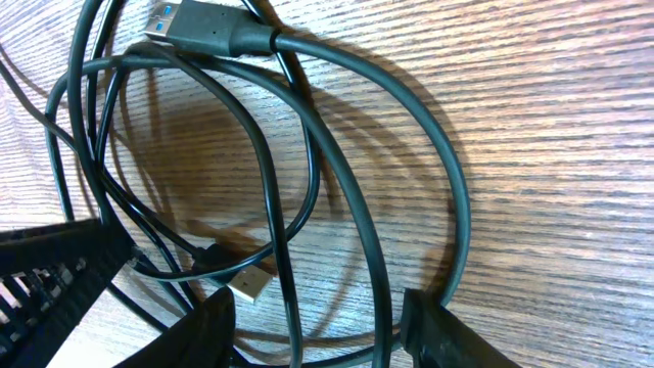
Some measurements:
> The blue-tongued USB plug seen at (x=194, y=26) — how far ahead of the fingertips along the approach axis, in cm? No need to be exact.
Approx. 4 centimeters.
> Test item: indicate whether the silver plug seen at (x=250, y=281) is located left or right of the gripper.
From what I can see, left.
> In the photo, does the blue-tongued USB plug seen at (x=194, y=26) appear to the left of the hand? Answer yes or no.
yes
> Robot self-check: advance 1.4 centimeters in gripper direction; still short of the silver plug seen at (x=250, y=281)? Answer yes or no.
yes
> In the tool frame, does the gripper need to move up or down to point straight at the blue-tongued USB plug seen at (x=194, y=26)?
Move up.
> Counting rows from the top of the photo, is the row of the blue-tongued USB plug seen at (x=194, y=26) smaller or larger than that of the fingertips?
The row number is smaller for the blue-tongued USB plug seen at (x=194, y=26).
